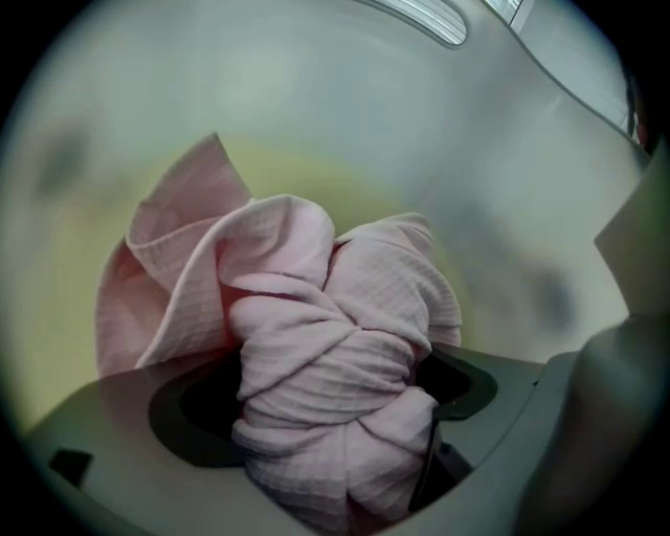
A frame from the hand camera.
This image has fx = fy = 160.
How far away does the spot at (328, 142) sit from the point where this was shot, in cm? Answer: 36.9 centimetres
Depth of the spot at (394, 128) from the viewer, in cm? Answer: 33.1 centimetres
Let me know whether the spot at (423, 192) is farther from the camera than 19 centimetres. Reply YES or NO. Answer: YES
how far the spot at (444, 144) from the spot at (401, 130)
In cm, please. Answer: 14.0 centimetres
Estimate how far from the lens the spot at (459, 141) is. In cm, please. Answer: 31.7 centimetres
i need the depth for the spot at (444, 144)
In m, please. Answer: 0.339 metres
